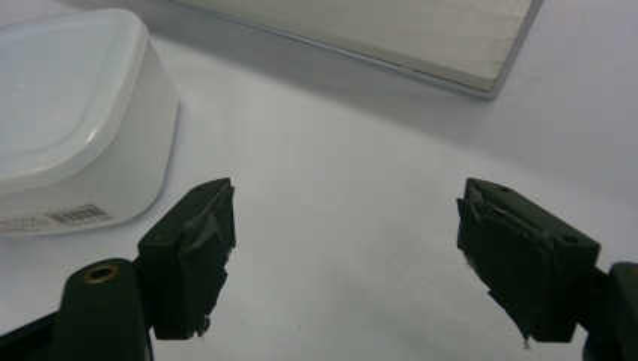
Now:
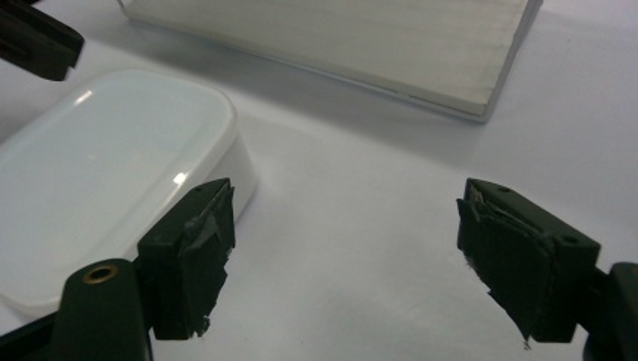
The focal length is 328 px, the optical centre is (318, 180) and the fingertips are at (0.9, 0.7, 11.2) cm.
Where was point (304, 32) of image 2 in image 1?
out of view
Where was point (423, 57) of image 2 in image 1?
[429, 28]
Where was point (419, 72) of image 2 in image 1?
[424, 44]
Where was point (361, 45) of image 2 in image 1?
[362, 15]
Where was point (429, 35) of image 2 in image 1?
[436, 4]
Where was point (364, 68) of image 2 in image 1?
[365, 39]
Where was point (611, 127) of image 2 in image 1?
[625, 105]
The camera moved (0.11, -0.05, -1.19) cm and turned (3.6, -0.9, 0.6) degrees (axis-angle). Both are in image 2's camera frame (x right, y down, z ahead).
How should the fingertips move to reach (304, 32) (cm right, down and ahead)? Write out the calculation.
Same point in image 1: out of view, so can't triangulate
Depth ≈ 28.9 cm
Right of the camera = (x − centre x) × depth / focal length = (304 − 318) × 28.9 / 328 = -1.2 cm
Down from the camera = (y − centre y) × depth / focal length = (32 − 180) × 28.9 / 328 = -13.0 cm
Offset = (right, down, depth) − fingertips = (-1.2, -13.0, 28.9) − (0.9, 0.7, 11.2) = (-2.1, -13.7, 17.7) cm
Between the fingers? no
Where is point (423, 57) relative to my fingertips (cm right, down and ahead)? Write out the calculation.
Same point in image 1: (429, 28)
Lens distortion: small
Without the rotation = (429, 28) rotated by (-3.6, 0.9, -0.6) degrees = (430, 50)
Disparity in x = 430 − 423 = 7 px, too small to triangulate
Depth ≈ 24.7 cm
Right of the camera = (x − centre x) × depth / focal length = (423 − 318) × 24.7 / 328 = 7.9 cm
Down from the camera = (y − centre y) × depth / focal length = (57 − 180) × 24.7 / 328 = -9.3 cm
Offset = (right, down, depth) − fingertips = (7.9, -9.3, 24.7) − (0.9, 0.7, 11.2) = (7.0, -10.0, 13.5) cm
Between the fingers? no
